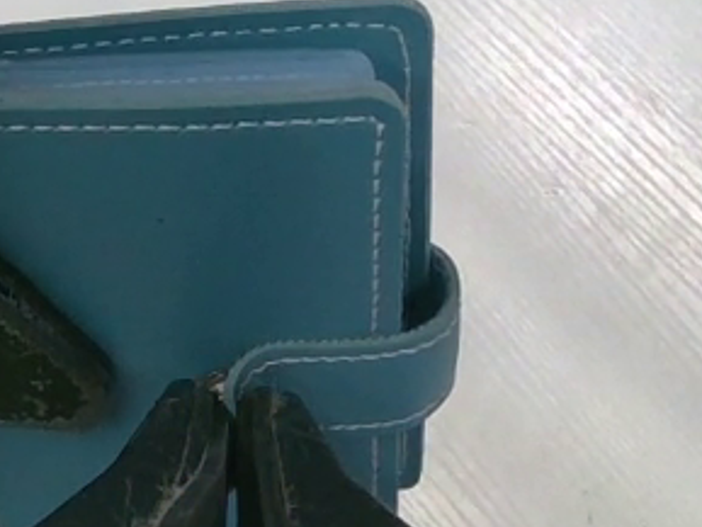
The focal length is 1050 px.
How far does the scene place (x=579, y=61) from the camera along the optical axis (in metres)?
0.41

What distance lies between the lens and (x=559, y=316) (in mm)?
406

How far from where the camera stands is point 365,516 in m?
0.09

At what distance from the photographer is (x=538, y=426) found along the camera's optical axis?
0.40 m

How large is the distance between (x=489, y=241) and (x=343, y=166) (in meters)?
0.30

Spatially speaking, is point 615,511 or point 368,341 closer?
point 368,341

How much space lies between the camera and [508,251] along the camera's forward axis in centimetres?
41.5

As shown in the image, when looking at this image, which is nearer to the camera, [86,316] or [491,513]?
[86,316]

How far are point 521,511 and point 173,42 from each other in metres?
0.31

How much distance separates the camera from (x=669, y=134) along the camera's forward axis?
1.320ft

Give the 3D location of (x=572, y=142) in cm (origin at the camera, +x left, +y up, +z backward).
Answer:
(-8.4, 4.7, -41.2)

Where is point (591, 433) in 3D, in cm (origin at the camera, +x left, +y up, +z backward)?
(-8.8, -6.3, -39.8)

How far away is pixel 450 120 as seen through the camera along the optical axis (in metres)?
0.43

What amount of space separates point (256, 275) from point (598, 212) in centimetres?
29.1

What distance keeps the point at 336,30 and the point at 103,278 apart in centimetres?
4.4

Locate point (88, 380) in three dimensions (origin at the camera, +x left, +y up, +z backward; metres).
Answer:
(0.037, -0.016, -0.144)

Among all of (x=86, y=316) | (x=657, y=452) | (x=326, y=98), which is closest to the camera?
(x=326, y=98)

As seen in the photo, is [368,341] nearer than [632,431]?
Yes

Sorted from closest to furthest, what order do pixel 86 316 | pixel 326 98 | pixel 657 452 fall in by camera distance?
1. pixel 326 98
2. pixel 86 316
3. pixel 657 452

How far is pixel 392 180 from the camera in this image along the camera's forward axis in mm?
126

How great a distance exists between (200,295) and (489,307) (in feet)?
0.94

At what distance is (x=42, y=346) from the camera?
0.14m
